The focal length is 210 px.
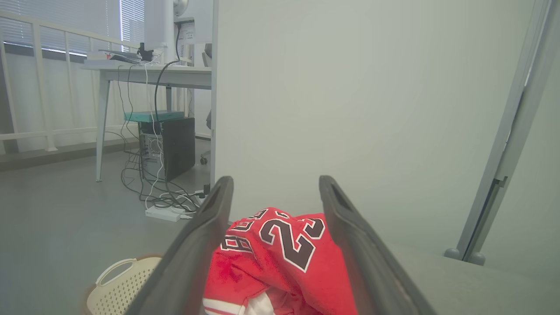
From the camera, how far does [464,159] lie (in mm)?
624

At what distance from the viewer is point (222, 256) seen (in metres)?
0.287

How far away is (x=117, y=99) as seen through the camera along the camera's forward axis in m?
2.403

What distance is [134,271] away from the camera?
2.114 feet

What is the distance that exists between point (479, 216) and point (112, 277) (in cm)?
112.9

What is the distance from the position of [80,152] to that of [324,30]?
8.535ft

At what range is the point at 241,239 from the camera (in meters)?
0.296

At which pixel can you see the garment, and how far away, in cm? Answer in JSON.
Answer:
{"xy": [285, 253], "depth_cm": 26.1}

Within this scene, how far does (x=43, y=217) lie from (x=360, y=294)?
1700 millimetres

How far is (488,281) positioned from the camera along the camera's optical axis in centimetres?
36.1

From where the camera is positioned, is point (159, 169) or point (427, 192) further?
point (159, 169)

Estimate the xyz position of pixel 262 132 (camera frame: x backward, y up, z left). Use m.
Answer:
(-0.865, 0.143, 0.071)

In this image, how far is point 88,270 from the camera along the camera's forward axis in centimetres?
80.9

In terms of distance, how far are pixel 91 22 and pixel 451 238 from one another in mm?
3255

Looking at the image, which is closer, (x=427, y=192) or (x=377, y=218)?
(x=427, y=192)

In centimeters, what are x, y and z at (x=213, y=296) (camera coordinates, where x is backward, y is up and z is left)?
(-25.0, -15.2, 7.9)

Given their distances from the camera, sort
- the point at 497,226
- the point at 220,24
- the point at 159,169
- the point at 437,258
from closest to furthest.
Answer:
the point at 437,258 < the point at 497,226 < the point at 220,24 < the point at 159,169

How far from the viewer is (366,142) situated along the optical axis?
0.722 meters
